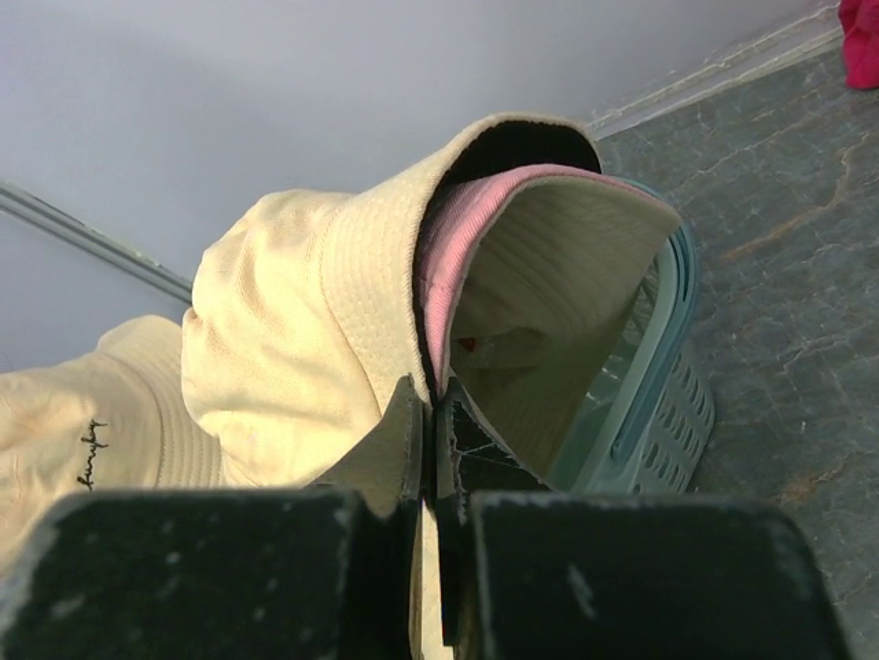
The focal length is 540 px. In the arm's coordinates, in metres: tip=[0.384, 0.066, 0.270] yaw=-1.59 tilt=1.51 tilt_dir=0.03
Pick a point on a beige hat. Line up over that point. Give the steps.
Beige hat: pixel (99, 420)
Spot straight below the gripper: (432, 392)
Error right in the picture ≈ -0.317 m
Error up in the picture ≈ 0.091 m, after correcting for the viewing angle (in raw pixels, the point is below the landing spot)
Picture right, in the arm's axes = (cos(yaw), sin(yaw)) = (cos(-1.59), sin(-1.59)) = (-0.019, -1.000)
Picture up, in the arm's axes = (-sin(yaw), cos(yaw)) = (1.000, -0.019)
Move = error right × picture right + error up × picture up = -0.317 × (-0.019, -1.000) + 0.091 × (1.000, -0.019) = (0.097, 0.315) m
New position = tip + move = (0.384, 0.066) + (0.097, 0.315) = (0.481, 0.381) m
Length of the move = √(0.097² + 0.315²) = 0.330 m
Already lined up (within 0.02 m)? 0.330 ≥ 0.02, so no
